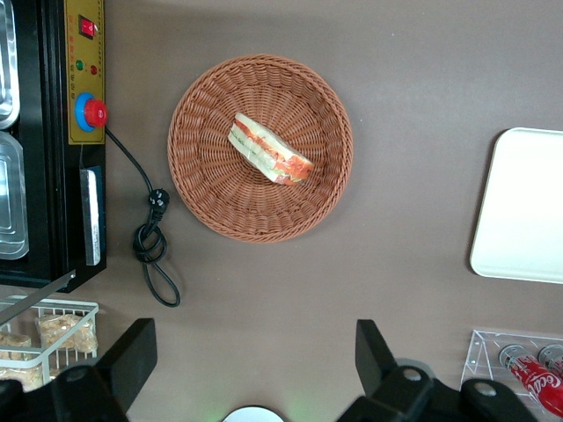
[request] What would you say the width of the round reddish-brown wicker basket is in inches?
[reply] ~11.4 inches.
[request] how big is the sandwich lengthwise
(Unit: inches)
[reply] ~5.7 inches.
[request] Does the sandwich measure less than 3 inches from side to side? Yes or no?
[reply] Yes.
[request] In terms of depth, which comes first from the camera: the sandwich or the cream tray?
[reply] The sandwich.
